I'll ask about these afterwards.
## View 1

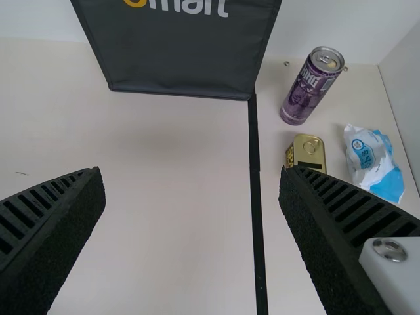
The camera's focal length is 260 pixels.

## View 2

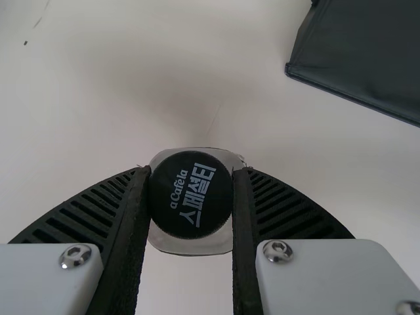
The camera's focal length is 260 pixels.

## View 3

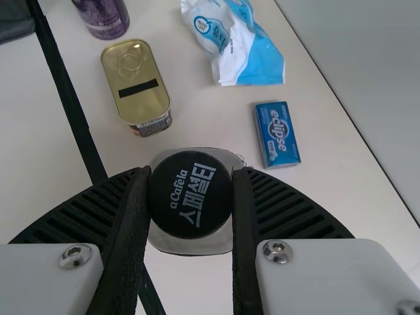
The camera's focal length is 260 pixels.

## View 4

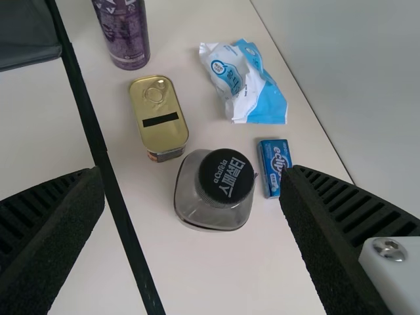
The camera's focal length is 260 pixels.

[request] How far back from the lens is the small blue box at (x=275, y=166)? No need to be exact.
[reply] 13 inches
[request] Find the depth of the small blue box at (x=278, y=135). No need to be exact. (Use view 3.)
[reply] 12 inches
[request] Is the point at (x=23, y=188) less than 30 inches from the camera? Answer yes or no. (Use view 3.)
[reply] Yes
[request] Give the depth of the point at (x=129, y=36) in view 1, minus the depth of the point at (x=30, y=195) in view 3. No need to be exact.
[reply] 5 inches
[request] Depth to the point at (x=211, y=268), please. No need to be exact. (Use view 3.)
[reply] 11 inches
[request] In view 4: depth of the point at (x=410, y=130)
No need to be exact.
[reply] 11 inches
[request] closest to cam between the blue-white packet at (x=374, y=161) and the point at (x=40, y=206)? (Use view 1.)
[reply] The point at (x=40, y=206)
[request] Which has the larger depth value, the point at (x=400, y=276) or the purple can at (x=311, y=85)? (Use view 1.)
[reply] The purple can at (x=311, y=85)
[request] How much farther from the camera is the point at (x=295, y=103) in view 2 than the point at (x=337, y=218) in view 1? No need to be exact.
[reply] 10 inches
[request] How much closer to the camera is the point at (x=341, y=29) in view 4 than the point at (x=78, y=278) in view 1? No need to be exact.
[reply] 3 inches
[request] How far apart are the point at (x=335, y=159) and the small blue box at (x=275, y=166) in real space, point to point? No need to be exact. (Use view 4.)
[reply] 4 inches
